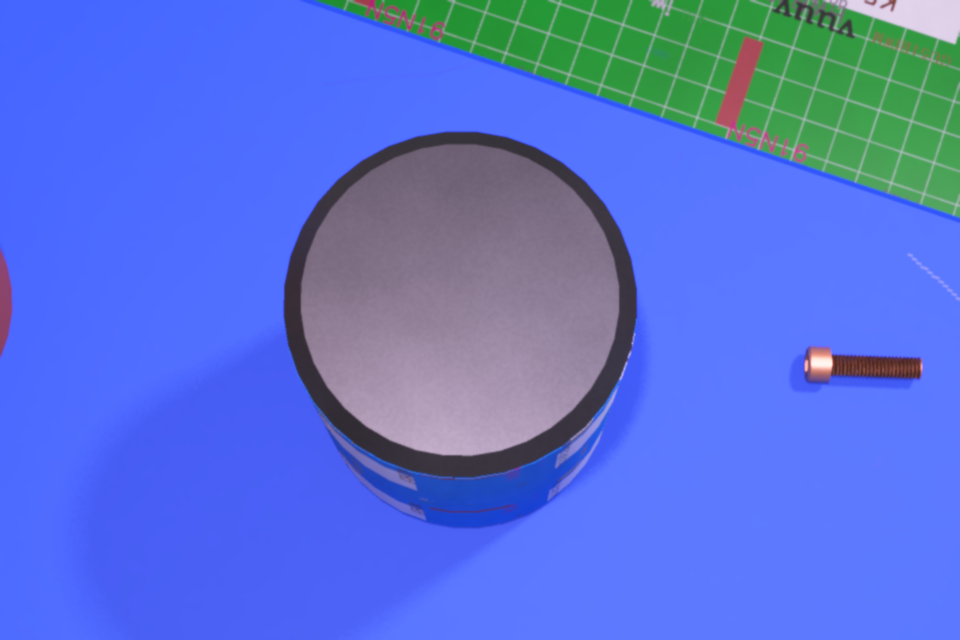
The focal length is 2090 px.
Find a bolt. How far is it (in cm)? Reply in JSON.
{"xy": [857, 365], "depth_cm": 53.3}
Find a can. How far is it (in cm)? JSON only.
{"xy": [461, 324], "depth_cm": 43.1}
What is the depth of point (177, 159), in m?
0.55
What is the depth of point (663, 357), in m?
0.54
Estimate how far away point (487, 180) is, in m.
0.44
